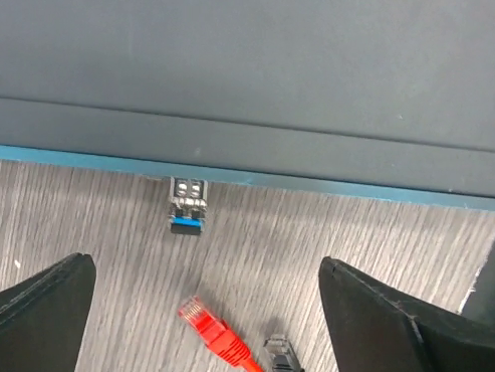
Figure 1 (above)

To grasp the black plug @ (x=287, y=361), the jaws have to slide right.
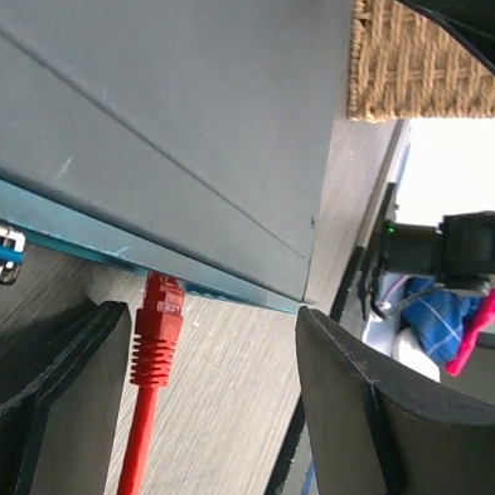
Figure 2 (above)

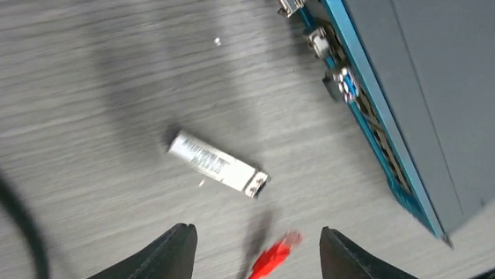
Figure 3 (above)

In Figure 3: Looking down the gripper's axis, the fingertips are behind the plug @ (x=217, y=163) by 4.4 centimeters.
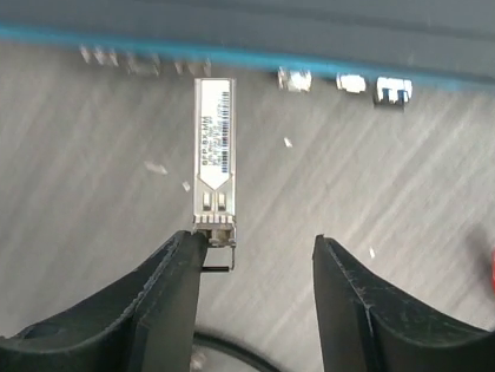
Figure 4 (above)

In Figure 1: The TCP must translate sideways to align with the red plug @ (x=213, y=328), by 0.2 centimeters right.
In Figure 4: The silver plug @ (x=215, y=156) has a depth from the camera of 15.4 centimeters.
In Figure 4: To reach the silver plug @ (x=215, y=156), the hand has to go left.
